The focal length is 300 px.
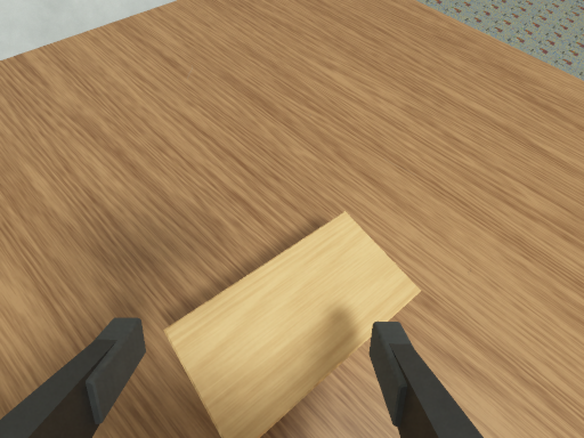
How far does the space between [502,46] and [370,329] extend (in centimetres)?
38.9

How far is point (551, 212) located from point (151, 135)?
0.31 metres

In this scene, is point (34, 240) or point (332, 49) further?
point (332, 49)

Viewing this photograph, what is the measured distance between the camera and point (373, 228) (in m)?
0.21

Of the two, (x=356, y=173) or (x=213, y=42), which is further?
(x=213, y=42)

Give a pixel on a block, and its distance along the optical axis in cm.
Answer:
[288, 326], 14.0 cm

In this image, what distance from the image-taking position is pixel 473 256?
8.05 inches

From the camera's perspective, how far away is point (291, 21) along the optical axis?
1.109ft

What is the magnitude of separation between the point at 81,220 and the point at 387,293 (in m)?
0.19

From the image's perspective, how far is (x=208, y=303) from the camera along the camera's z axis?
0.14 meters

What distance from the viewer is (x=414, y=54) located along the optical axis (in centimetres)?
32.7

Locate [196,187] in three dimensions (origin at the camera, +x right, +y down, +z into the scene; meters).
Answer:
(-0.066, -0.022, 0.212)

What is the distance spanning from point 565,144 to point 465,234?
158 mm

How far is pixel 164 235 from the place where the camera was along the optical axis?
0.19 meters

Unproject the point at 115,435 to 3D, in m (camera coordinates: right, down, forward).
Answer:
(-0.080, 0.098, 0.138)

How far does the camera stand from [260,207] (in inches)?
8.21

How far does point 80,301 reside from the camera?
166mm

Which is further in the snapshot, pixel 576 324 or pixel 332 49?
pixel 332 49
